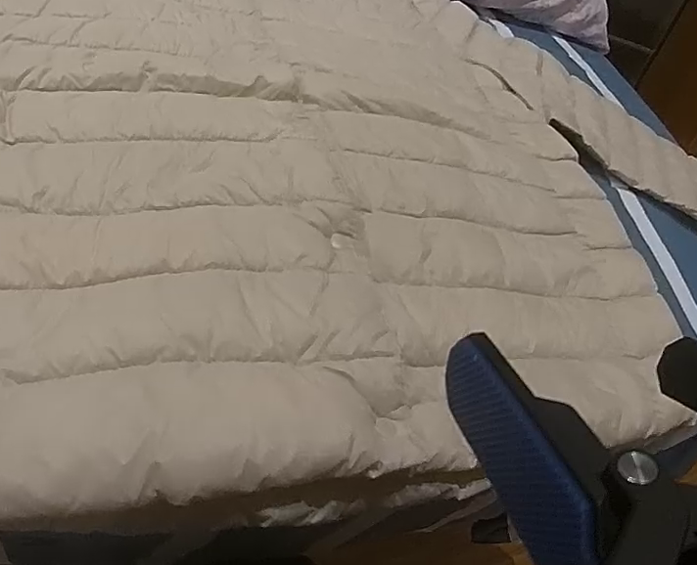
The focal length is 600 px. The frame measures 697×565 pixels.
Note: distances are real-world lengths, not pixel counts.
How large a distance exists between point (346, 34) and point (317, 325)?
31.3 centimetres

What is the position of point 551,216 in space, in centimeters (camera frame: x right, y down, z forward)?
(14.9, -4.2, 42.0)

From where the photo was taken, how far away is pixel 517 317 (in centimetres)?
34.2

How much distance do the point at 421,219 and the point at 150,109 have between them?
170mm

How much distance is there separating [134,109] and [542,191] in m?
0.296

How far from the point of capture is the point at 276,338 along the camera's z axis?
10.19 inches

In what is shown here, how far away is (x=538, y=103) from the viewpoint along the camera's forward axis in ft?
1.711

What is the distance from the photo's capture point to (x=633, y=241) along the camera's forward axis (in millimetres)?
503

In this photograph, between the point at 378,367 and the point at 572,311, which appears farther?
the point at 572,311

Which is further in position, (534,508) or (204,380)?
(204,380)

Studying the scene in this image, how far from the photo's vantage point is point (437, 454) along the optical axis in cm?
26.5

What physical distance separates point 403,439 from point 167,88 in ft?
0.799

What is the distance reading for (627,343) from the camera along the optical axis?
15.04 inches

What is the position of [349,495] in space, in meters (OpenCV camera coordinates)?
(0.004, 0.093, 0.253)

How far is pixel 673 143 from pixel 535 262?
45.1cm

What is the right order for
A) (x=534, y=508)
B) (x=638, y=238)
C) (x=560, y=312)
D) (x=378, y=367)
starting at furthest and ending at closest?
(x=638, y=238), (x=560, y=312), (x=378, y=367), (x=534, y=508)

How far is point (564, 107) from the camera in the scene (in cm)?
54.4

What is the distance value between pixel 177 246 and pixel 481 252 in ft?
0.594

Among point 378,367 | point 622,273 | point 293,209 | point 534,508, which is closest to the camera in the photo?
point 534,508

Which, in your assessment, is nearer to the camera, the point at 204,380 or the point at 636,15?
the point at 204,380

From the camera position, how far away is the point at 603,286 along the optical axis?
0.404m

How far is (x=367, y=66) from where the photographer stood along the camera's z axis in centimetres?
45.0

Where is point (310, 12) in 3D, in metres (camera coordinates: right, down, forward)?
(-0.026, -0.236, 0.492)
